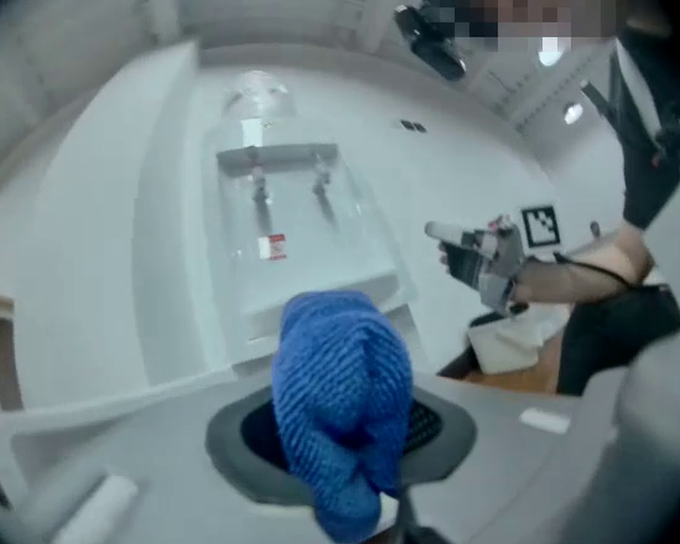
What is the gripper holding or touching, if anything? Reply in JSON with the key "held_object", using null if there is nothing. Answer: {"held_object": "blue cloth"}
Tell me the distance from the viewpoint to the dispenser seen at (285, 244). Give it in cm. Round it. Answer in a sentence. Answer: As far as I can tell, the dispenser seen at (285, 244) is 29cm from the camera.
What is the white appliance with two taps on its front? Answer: A water dispenser
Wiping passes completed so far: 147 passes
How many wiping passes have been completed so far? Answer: 147 passes
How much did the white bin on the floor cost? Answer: Can't tell from the photo
